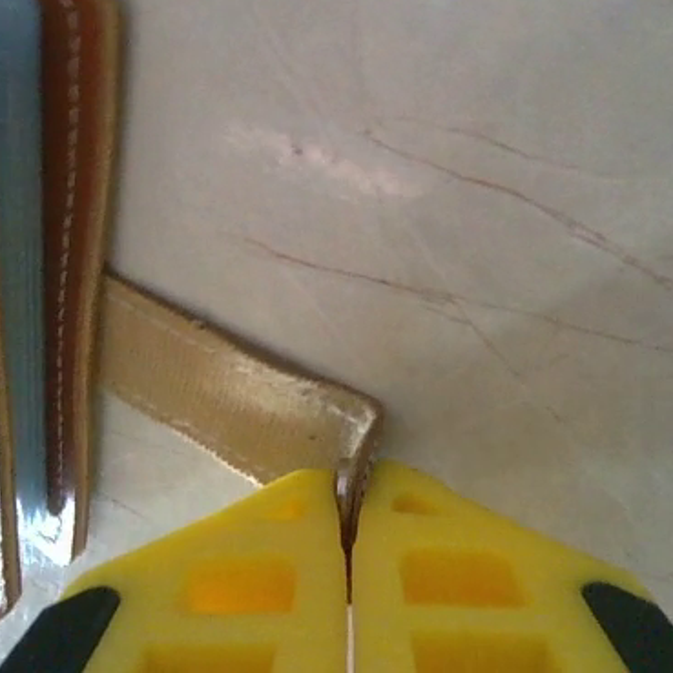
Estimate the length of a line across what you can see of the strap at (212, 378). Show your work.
True span ~ 4.3 cm
Endpoints: (103, 311), (366, 472)
Span in the image = sqrt((366 - 103)**2 + (472 - 311)**2) = 308 px
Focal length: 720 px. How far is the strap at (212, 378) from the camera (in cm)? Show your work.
Depth = focal length * true span / span in the image = 720 * 4.3 / 308 = 10.1 cm
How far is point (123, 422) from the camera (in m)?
0.113
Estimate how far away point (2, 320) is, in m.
0.088
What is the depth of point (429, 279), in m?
0.080
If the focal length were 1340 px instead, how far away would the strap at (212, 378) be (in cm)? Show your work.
Depth = focal length * true span / span in the image = 1340 * 4.3 / 308 = 18.7 cm
